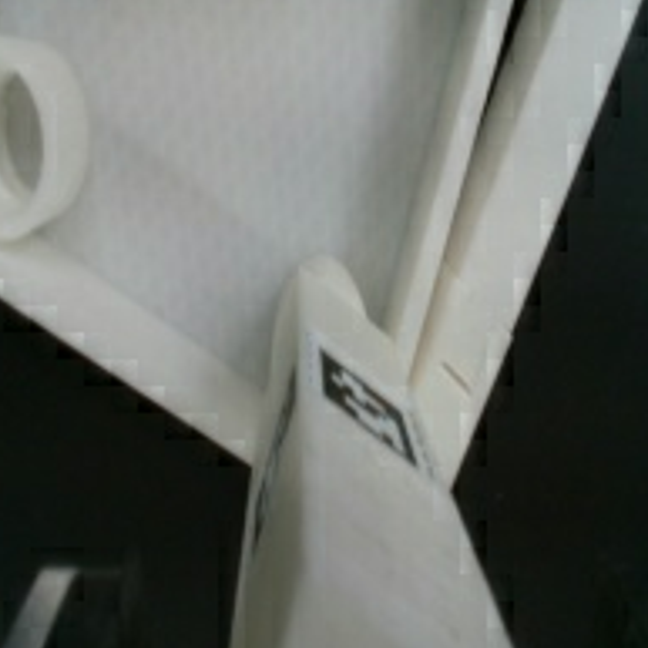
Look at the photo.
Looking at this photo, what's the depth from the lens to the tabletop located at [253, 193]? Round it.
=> ~19 centimeters.
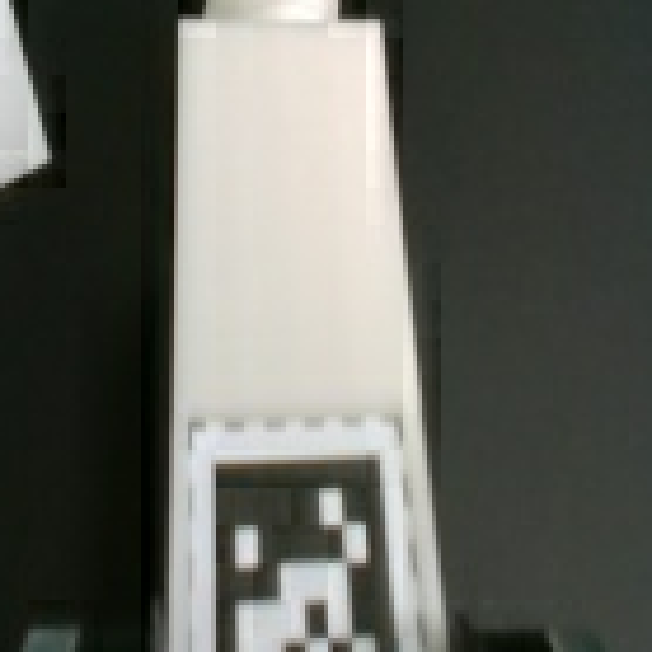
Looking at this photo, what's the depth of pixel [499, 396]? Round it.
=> ~13 centimeters.
